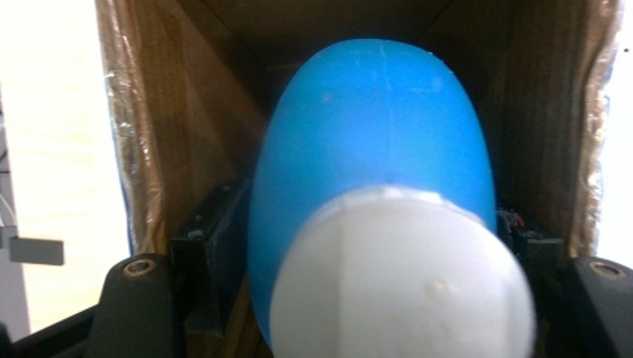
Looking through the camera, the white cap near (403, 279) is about 5.2 cm away.
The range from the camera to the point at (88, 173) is 25.7 cm.
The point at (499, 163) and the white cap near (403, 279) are 5.0 cm apart.
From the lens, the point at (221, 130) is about 10.7 cm away.
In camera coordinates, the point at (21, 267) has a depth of 27.2 cm.
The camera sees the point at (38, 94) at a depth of 25.1 cm.
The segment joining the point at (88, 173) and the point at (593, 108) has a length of 30.6 cm.
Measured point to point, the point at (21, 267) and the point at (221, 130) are 28.8 cm apart.
